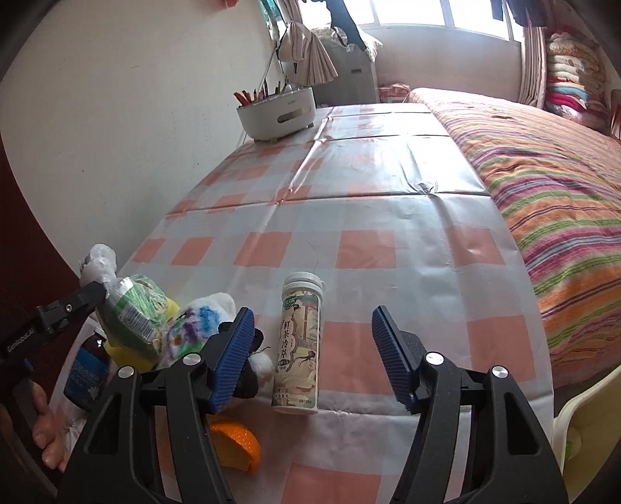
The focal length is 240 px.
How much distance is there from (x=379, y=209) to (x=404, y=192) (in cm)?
5.0

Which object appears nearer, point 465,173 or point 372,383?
point 372,383

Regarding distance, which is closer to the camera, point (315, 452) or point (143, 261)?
point (315, 452)

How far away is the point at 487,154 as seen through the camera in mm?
345

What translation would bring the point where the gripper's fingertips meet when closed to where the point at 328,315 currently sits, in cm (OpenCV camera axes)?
(1.3, 1.3, 5.6)

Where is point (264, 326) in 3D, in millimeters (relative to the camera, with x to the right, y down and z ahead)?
(-39, 60, 190)

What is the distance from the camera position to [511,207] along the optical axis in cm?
24.9

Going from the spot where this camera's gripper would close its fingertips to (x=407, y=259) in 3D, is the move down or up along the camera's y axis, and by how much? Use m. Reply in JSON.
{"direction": "up", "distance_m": 0.031}

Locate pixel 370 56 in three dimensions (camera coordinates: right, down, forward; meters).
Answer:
(0.456, -1.530, 1.339)

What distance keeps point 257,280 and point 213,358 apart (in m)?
0.156

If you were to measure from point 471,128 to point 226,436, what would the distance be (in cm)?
71.6

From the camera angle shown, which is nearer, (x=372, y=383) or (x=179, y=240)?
(x=372, y=383)

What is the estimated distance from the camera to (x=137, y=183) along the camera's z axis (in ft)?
1.640

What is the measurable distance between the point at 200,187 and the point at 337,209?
337 millimetres

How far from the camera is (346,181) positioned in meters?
0.337

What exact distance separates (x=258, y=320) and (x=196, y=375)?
0.429 feet

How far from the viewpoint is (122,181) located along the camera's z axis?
0.449 m

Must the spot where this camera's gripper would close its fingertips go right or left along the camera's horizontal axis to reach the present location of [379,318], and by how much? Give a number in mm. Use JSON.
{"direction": "right", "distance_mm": 30}

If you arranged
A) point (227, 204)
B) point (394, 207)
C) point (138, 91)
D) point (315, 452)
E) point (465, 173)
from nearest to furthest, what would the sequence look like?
point (315, 452) < point (394, 207) < point (465, 173) < point (227, 204) < point (138, 91)

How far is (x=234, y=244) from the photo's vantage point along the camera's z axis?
0.284m

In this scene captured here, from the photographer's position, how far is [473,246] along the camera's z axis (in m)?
0.197

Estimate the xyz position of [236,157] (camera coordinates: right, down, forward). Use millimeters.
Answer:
(-189, -243, 550)

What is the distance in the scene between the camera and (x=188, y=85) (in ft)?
1.940

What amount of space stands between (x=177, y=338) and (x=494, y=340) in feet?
0.744

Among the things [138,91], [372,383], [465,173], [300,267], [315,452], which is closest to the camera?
[315,452]

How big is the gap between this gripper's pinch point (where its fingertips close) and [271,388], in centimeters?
6.9

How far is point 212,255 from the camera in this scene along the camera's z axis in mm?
278
